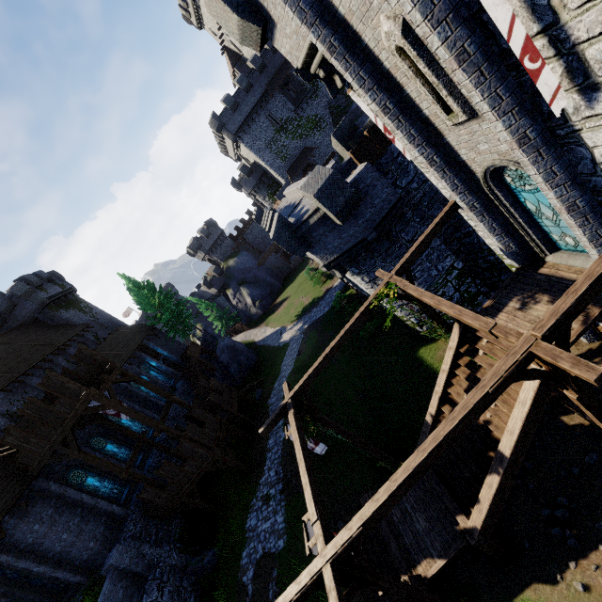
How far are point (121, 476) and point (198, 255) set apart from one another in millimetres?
46522

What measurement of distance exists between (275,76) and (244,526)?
1919 inches

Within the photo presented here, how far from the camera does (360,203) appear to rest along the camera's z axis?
43.2 feet

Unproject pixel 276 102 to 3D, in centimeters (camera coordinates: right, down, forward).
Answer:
(-345, -2755, 4169)

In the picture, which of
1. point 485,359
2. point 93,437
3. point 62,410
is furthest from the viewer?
point 93,437

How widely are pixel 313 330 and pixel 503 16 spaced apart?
29.4 m

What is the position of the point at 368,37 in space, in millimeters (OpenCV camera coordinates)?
(1535, -6023, 6871)

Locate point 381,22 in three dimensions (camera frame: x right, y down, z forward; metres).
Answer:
(1.66, -5.76, 6.21)

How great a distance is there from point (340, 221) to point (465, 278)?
7.80 meters

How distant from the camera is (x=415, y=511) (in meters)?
10.9

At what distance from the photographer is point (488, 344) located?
9484 millimetres

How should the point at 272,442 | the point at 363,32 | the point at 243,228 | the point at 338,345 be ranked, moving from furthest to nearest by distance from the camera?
1. the point at 243,228
2. the point at 272,442
3. the point at 338,345
4. the point at 363,32

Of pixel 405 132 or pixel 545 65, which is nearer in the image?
pixel 545 65

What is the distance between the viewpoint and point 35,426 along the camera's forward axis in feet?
68.9

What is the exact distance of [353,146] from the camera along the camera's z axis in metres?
16.9

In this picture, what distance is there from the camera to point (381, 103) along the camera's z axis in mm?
7848

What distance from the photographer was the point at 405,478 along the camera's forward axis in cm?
598

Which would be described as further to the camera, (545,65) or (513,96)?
(513,96)

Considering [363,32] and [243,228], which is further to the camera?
[243,228]

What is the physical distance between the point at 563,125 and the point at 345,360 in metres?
20.6

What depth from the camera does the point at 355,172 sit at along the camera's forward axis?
13406 mm

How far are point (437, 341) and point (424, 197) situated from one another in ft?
28.1

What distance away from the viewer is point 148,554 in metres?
17.3
